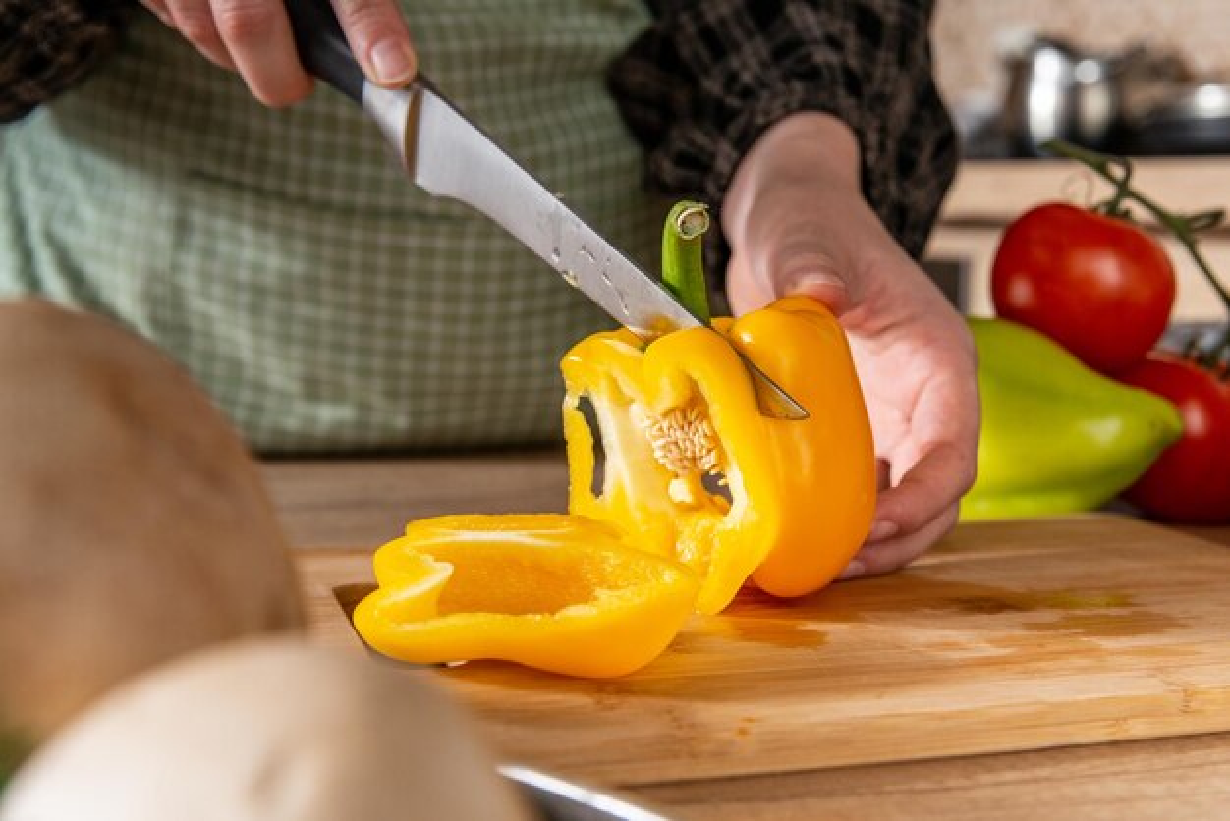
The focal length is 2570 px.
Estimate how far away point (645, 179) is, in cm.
105.5
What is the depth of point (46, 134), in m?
1.064
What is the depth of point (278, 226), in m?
1.037
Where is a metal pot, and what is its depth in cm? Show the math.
Position in the image: (1081, 93)
Opposite edges: (1005, 107), (1187, 73)
Span in pixels = √((1187 − 1005)² + (107 − 73)²) = 185 px
Actual span ≈ 13.0 cm
Distance from the camera = focal length × actual span / span in pixels = 2570 × 13.0 / 185 = 180.6 cm
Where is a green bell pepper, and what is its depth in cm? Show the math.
Position in the image: (1056, 429)
Opposite edges: (979, 387), (1144, 470)
Span in pixels = √((1144 − 979)² + (470 − 387)²) = 185 px
Actual span ≈ 6.6 cm
Distance from the camera = focal length × actual span / span in pixels = 2570 × 6.6 / 185 = 91.7 cm
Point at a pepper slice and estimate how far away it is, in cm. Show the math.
Position in the image: (523, 594)
Opposite edges: (370, 594), (692, 602)
Span in pixels = √((692 − 370)² + (602 − 594)²) = 322 px
Actual span ≈ 8.9 cm
Distance from the camera = focal length × actual span / span in pixels = 2570 × 8.9 / 322 = 71.0 cm
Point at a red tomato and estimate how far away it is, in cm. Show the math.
Position in the image: (1085, 283)
Opposite edges: (1001, 240), (1166, 325)
Span in pixels = √((1166 − 1001)² + (325 − 240)²) = 186 px
Actual span ≈ 6.8 cm
Distance from the camera = focal length × actual span / span in pixels = 2570 × 6.8 / 186 = 94.0 cm
